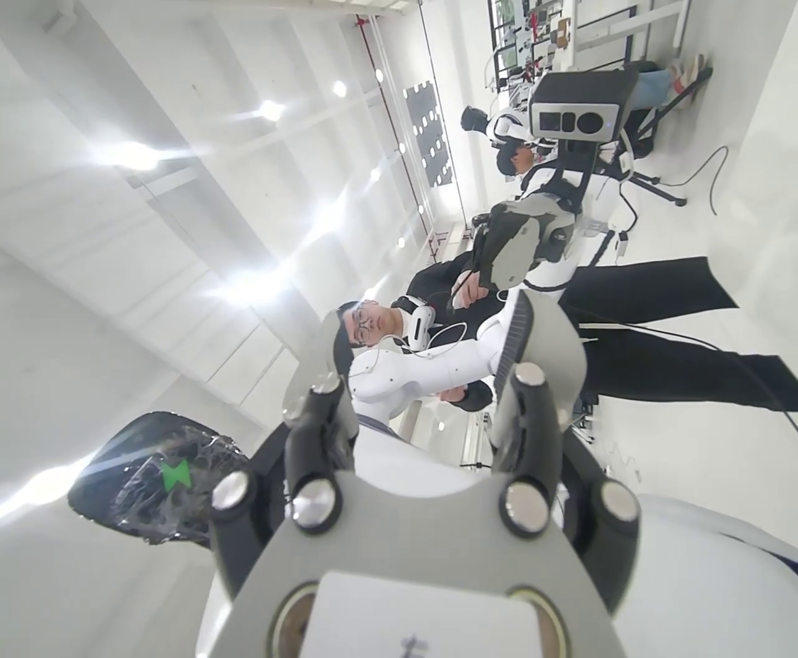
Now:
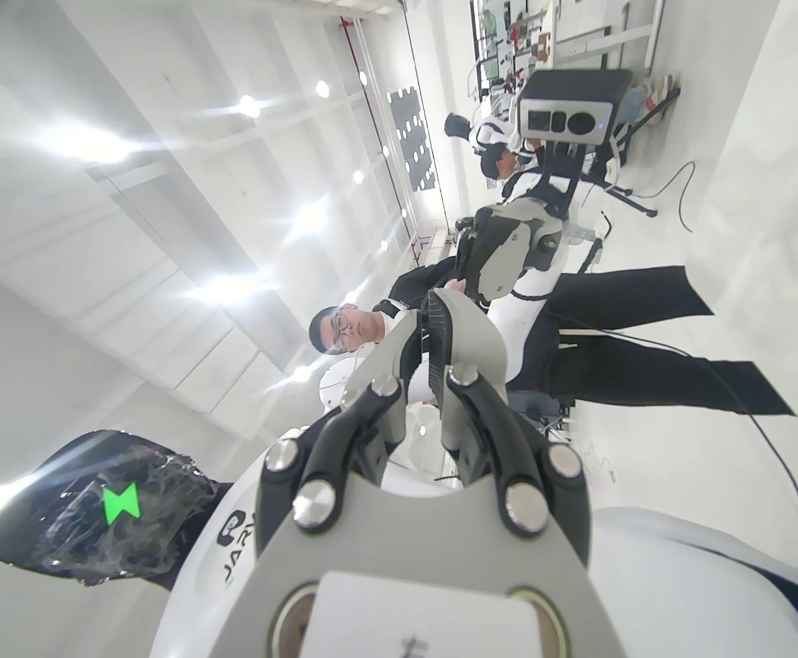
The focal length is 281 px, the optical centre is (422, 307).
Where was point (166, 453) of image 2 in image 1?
[211, 433]
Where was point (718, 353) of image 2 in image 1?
[747, 347]
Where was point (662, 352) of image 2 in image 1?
[689, 346]
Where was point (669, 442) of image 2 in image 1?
[698, 440]
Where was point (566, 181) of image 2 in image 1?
[579, 175]
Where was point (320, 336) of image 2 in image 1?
[345, 328]
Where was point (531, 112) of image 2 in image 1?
[542, 114]
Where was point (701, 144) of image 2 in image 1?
[734, 128]
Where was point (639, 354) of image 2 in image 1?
[664, 348]
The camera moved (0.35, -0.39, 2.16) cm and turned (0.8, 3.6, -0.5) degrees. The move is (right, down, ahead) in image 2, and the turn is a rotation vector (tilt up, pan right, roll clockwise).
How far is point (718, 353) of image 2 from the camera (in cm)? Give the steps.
Same point in image 1: (747, 347)
Lens distortion: small
Without the rotation = (747, 347) rotated by (-0.8, -3.6, 0.5) degrees = (709, 351)
Shift in x = 709 - 718 = -9 px, too small to triangulate
Estimated depth: about 133.4 cm
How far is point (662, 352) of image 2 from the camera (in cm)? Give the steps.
Same point in image 1: (689, 346)
Lens distortion: small
Without the rotation = (689, 346) rotated by (-0.8, -3.6, 0.5) degrees = (657, 350)
Shift in x = 657 - 662 = -5 px, too small to triangulate
Estimated depth: about 70.4 cm
